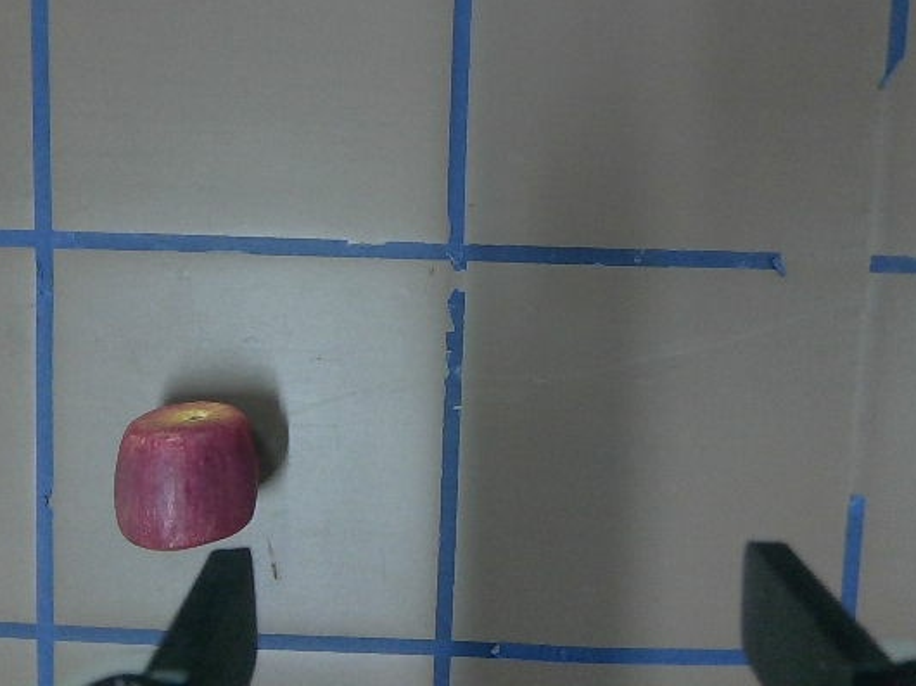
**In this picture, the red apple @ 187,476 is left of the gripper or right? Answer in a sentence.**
Relative to the end effector, the red apple @ 187,476 falls on the left.

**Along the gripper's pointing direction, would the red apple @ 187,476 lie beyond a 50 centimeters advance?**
No.

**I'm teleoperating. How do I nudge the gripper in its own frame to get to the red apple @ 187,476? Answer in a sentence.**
The fingertips will meet the red apple @ 187,476 after a gripper-frame move of 13.8 centimeters to the left, 7.2 centimeters down and 23.8 centimeters forward.

